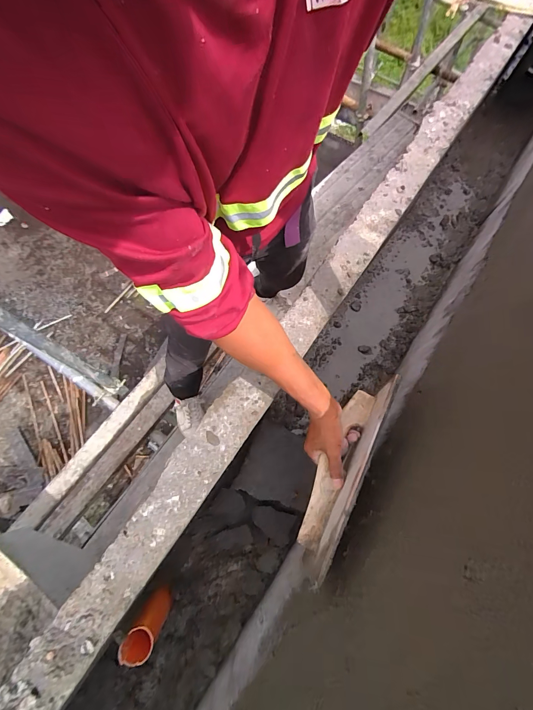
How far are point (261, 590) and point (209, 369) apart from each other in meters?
0.78

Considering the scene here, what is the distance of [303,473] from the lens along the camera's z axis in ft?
2.38

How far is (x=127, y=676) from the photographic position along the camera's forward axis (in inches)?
26.55

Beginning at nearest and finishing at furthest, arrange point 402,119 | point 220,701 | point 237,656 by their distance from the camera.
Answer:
point 220,701 → point 237,656 → point 402,119

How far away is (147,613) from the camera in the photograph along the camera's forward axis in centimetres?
66.2

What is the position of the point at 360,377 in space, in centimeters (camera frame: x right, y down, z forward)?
(28.1, 6.7, 93.3)

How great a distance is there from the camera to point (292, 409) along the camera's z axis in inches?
35.01

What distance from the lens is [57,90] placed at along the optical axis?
157 millimetres

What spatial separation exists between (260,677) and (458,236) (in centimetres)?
130.0

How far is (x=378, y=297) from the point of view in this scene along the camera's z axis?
1017 mm

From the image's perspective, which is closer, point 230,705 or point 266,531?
point 230,705

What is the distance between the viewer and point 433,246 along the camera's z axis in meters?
1.09

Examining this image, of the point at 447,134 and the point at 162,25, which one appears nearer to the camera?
the point at 162,25

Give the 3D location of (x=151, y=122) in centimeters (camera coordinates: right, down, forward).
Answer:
(-7.1, -14.5, 19.4)

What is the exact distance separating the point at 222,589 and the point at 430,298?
3.325 ft

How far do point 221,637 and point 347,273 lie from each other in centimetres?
86.2

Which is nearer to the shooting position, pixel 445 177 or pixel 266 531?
pixel 266 531

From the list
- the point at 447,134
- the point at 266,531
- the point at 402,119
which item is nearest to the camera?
the point at 266,531

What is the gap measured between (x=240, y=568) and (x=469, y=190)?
1465mm

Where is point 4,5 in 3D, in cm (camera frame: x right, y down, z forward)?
(-11.2, -15.0, 13.4)

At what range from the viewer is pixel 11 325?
0.90 meters

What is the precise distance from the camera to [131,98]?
0.587ft

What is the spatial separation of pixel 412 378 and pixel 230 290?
518 mm
